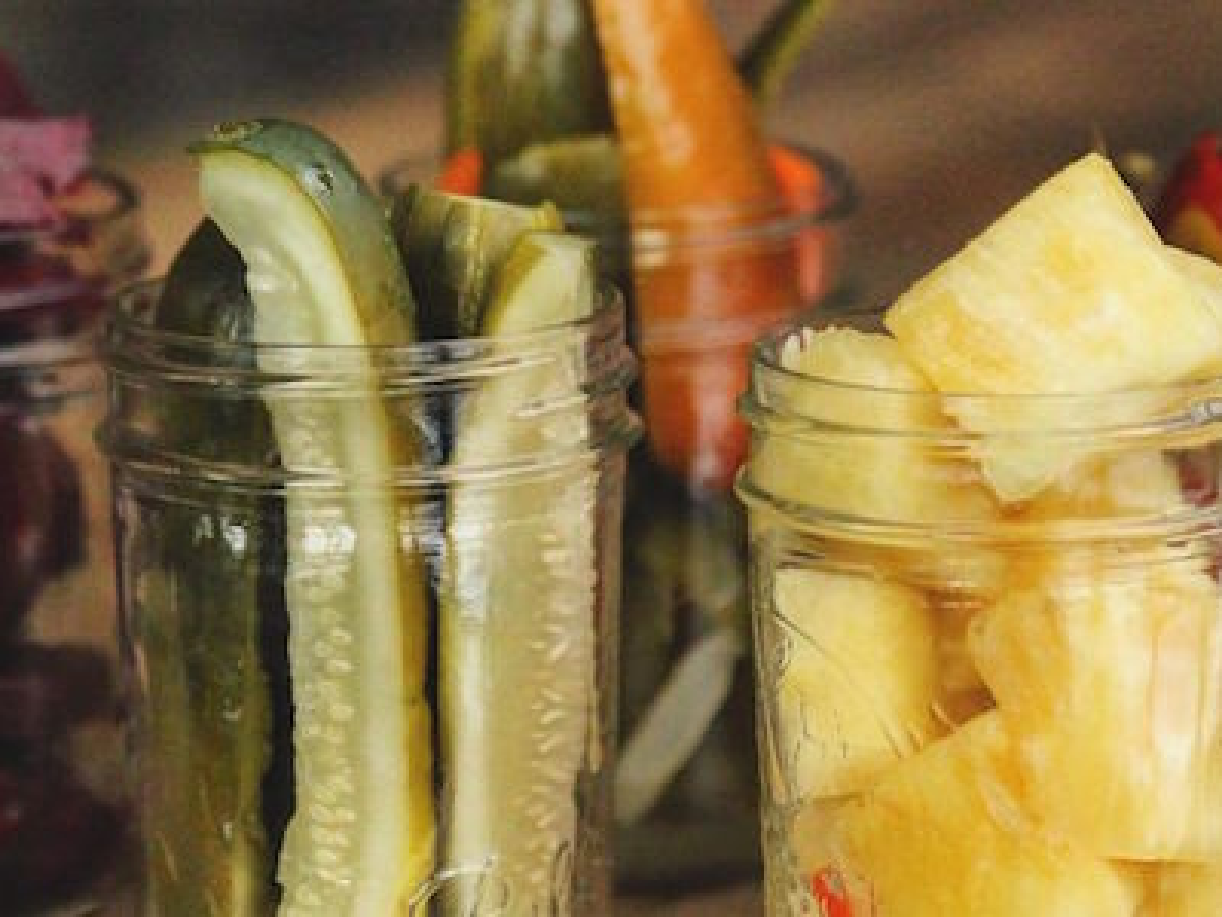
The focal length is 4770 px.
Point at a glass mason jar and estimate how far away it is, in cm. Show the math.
Position in the image: (695, 505)
Endpoints: (676, 884), (774, 151)
Apparent size = sqrt((774 - 676)^2 + (884 - 151)^2) = 740 px
Actual size: about 11.8 cm
Depth = focal length * actual size / apparent size = 4770 * 11.8 / 740 = 76.1 cm
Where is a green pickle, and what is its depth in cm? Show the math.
Position in the image: (517, 603)
Endpoints: (499, 909), (536, 236)
Apparent size = sqrt((536 - 499)^2 + (909 - 236)^2) = 674 px
Actual size: about 9.3 cm
Depth = focal length * actual size / apparent size = 4770 * 9.3 / 674 = 65.8 cm
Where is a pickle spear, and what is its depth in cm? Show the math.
Position in the image: (459, 252)
Endpoints: (417, 322), (493, 203)
Apparent size = sqrt((493 - 417)^2 + (322 - 203)^2) = 141 px
Actual size: about 2.0 cm
Depth = focal length * actual size / apparent size = 4770 * 2.0 / 141 = 67.7 cm
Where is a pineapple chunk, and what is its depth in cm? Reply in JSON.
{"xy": [1070, 322], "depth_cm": 62.0}
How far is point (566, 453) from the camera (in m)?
0.67
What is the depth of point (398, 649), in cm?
65.0
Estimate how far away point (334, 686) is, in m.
0.65
